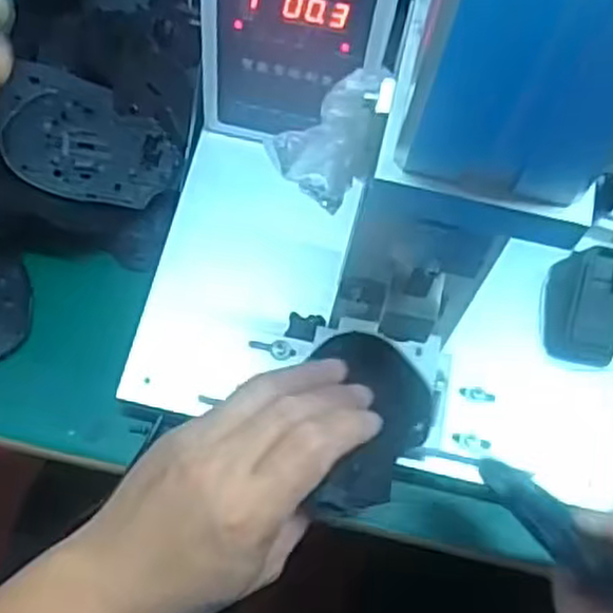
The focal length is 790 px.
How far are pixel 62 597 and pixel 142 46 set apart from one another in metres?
0.41

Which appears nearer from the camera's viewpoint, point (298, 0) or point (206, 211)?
point (298, 0)

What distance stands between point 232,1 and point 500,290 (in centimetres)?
27.1

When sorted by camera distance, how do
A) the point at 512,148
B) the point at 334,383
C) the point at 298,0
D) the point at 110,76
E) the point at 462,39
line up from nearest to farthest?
the point at 462,39
the point at 512,148
the point at 334,383
the point at 298,0
the point at 110,76

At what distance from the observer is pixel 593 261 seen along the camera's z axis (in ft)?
1.63

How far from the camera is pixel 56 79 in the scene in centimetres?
54.6

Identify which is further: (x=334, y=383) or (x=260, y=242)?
(x=260, y=242)

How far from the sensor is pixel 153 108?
1.851 ft

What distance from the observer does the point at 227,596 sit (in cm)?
35.1

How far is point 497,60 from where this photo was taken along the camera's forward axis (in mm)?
217

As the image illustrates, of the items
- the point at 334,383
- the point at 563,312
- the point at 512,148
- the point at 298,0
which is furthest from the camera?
the point at 563,312

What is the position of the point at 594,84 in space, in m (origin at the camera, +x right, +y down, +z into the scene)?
(0.074, -0.056, 0.218)

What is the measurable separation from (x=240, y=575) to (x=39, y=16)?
441 millimetres

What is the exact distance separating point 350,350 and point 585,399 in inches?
6.66

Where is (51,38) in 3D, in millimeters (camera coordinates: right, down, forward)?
(-186, -191, 583)

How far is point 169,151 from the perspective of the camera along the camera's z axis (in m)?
0.55

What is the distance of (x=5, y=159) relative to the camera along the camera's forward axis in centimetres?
50.0

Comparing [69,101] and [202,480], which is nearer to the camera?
[202,480]

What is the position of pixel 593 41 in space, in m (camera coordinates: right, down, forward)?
(0.069, -0.063, 0.207)

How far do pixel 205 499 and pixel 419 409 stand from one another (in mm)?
131

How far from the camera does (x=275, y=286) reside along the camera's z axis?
53.3 cm

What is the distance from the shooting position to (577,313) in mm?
500

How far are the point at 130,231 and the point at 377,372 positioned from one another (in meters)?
0.20
